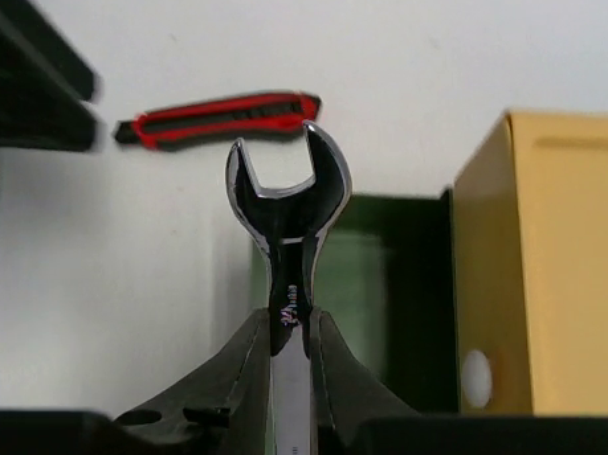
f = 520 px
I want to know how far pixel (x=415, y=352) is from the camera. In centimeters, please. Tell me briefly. Looks like 29.5 cm.
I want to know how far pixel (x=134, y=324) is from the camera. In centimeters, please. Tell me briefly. Looks like 37.5 cm.
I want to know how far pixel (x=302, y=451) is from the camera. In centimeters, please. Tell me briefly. Looks like 14.6 cm.
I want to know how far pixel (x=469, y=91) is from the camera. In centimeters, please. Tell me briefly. Looks like 44.4 cm.
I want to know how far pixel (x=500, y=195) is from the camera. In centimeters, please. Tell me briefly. Looks like 19.2 cm.
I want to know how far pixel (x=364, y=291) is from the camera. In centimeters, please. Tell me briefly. Looks like 30.6 cm.
